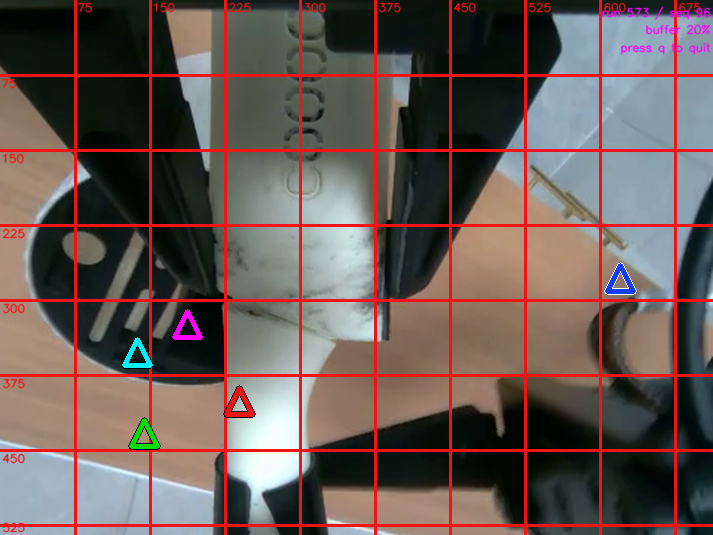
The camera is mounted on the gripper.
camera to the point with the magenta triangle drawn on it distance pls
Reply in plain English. The point with the magenta triangle drawn on it lies at roughly 28.5 centimetres from the camera.
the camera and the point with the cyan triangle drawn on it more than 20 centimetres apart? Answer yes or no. yes
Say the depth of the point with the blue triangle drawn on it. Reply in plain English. The point with the blue triangle drawn on it sits 61.8 centimetres from the camera.
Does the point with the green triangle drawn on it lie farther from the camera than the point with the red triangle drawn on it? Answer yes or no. yes
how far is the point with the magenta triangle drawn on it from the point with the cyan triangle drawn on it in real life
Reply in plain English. The straight-line distance between the point with the cyan triangle drawn on it and the point with the magenta triangle drawn on it is 3.5 centimetres.
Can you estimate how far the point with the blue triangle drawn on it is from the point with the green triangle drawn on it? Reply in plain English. Straight-line distance, the point with the green triangle drawn on it to the point with the blue triangle drawn on it: 65.5 centimetres.
